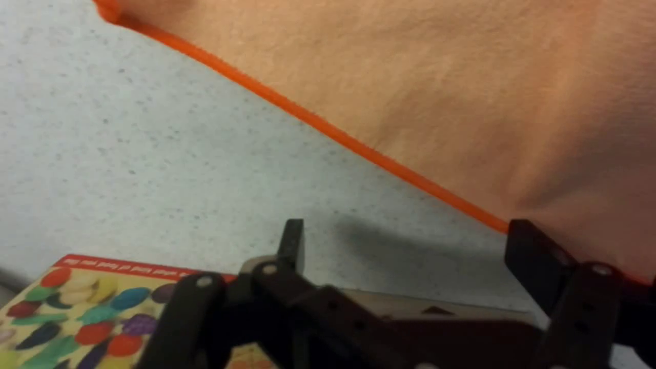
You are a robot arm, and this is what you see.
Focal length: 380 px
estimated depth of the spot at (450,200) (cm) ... 16.5
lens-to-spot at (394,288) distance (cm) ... 20.5
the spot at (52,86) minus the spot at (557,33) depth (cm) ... 5.5
